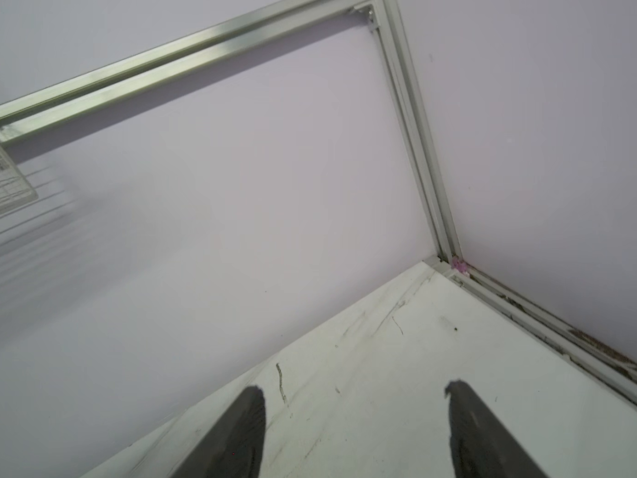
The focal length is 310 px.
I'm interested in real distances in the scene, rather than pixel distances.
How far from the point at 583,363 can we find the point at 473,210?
206 millimetres

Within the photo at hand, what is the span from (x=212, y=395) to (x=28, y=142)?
36.3 cm

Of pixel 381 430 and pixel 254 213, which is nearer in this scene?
pixel 381 430

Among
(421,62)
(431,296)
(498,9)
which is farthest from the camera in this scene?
(431,296)

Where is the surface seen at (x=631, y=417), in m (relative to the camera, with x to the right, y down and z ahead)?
(0.250, 0.133, 0.227)

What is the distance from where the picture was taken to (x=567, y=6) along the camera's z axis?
7.63 inches

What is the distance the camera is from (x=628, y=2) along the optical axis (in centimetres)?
16.2

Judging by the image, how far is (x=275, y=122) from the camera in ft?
1.35

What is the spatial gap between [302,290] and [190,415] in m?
0.22

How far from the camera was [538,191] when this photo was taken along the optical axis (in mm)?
289

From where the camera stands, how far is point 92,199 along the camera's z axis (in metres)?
0.39

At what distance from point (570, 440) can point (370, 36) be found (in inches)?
18.36

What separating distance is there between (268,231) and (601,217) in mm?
378

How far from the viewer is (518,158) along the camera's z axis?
0.29 meters

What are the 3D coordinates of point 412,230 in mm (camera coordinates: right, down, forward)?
(161, -15, 512)

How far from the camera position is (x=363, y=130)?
0.44 m

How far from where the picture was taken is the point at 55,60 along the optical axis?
0.34 metres

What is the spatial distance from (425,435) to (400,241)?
0.28 metres

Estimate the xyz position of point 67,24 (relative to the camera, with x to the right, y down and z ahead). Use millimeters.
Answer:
(-254, -206, 335)

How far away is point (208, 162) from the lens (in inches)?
16.09

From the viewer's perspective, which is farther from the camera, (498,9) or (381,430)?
(381,430)

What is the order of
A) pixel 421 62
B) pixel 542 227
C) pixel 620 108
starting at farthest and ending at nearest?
1. pixel 421 62
2. pixel 542 227
3. pixel 620 108

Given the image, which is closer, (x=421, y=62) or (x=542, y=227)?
(x=542, y=227)
